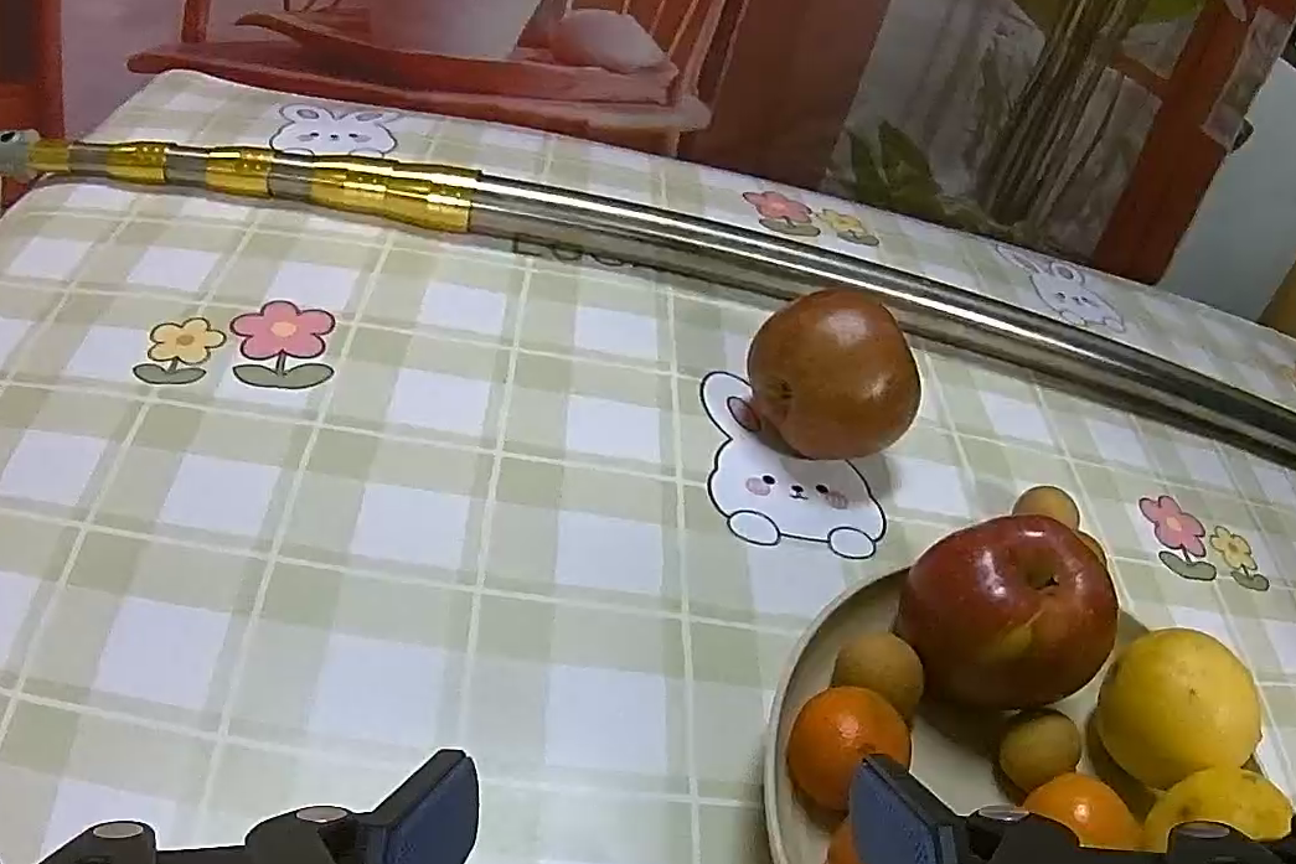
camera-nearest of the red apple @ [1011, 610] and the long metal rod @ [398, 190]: red apple
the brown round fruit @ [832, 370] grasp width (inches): 2.5
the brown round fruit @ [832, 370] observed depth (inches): 13.0
